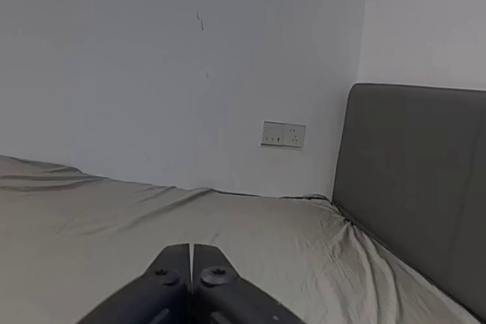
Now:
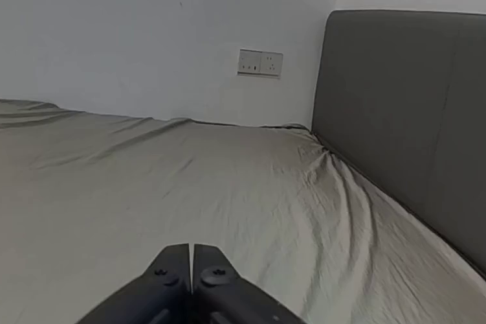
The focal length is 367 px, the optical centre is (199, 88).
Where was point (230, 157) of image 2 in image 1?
[254, 230]
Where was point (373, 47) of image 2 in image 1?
[396, 122]
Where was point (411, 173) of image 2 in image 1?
[434, 246]
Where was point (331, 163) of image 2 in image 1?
[354, 235]
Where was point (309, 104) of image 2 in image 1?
[330, 175]
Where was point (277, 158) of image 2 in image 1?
[300, 231]
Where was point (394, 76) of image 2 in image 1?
[417, 151]
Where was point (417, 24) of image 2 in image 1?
[441, 101]
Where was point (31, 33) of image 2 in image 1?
[57, 96]
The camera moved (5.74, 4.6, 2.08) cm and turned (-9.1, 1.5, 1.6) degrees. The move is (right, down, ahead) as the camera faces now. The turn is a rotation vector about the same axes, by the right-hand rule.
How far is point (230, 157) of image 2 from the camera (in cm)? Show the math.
Same point in image 1: (254, 230)
Lens distortion: too large to triangulate
Depth: about 110.0 cm
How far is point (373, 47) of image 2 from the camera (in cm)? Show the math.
Same point in image 1: (396, 122)
Lens distortion: too large to triangulate
Depth: about 103.6 cm
